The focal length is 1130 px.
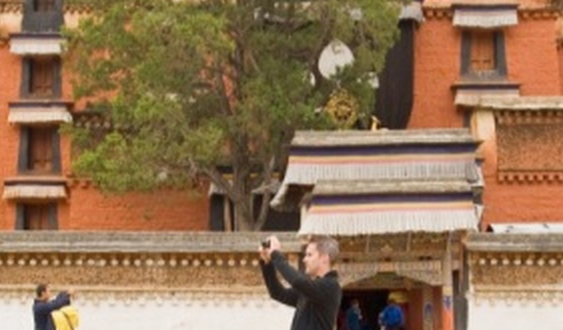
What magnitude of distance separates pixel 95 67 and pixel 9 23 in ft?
22.8

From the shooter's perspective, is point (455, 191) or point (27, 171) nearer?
point (455, 191)

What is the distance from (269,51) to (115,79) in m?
3.81

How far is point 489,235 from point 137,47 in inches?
336

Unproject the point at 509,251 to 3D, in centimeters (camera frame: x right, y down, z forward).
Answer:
(407, 154, 2020)

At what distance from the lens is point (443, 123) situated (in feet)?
97.2

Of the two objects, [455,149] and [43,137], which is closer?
[455,149]

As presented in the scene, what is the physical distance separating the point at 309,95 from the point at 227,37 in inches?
98.4

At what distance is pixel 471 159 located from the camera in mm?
21626

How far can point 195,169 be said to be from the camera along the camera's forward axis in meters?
24.0

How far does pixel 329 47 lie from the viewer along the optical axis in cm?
2803

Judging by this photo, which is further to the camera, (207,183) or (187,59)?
(207,183)

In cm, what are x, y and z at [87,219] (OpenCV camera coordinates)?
(-502, 139, 2889)

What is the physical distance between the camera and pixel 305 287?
784 cm

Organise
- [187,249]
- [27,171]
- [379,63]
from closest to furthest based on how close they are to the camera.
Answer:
[187,249] → [379,63] → [27,171]

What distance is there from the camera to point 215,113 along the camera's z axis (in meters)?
24.1

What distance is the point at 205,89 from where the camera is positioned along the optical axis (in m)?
24.3

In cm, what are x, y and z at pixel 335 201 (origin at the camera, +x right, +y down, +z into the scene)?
(95, 64, 2001)

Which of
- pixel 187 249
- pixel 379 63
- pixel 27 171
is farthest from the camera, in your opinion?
pixel 27 171

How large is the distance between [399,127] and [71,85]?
27.7 ft

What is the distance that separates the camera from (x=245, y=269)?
65.3ft

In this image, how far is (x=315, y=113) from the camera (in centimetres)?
2423

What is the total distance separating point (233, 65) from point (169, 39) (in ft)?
7.49
